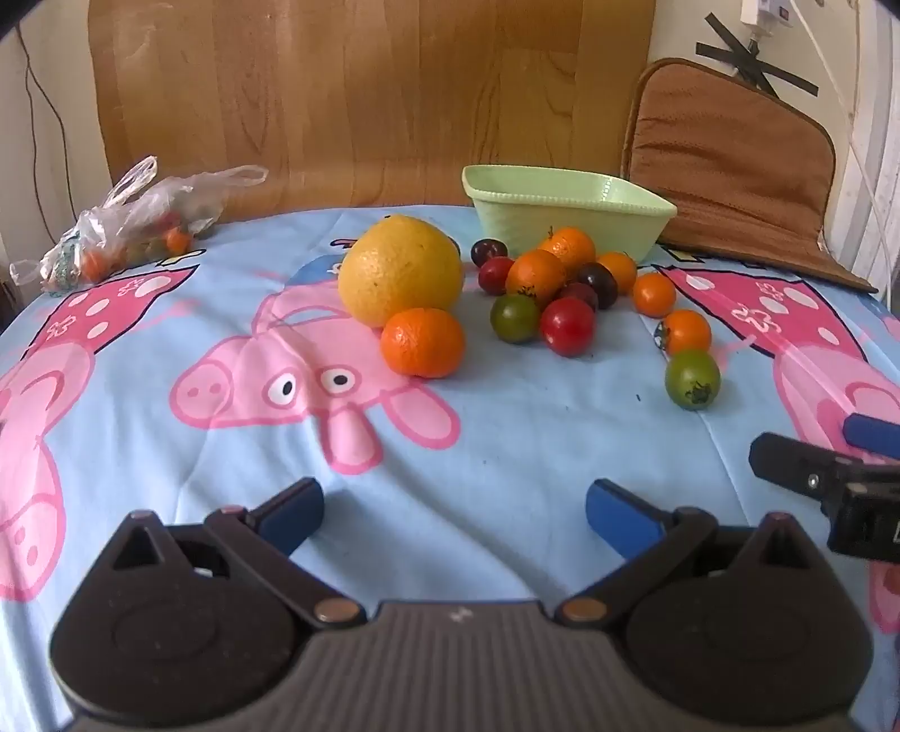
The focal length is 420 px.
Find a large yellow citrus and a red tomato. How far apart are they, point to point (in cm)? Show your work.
Large yellow citrus: at (404, 263), depth ≈ 19.1 cm
Red tomato: at (567, 321), depth ≈ 20.2 cm
Offset across the image ≈ 8.4 cm
Depth offset = 20.2 - 19.1 = 1.1 cm
Total distance = √(offset across the image² + depth offset²) = √(8.4² + 1.1²) = 8.5 cm
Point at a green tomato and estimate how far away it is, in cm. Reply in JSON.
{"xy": [692, 372], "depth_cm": 17.3}
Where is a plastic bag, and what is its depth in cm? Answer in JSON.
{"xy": [120, 235], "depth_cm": 32.3}
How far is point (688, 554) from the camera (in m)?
0.071
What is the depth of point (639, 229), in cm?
28.8
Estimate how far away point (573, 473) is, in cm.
15.9
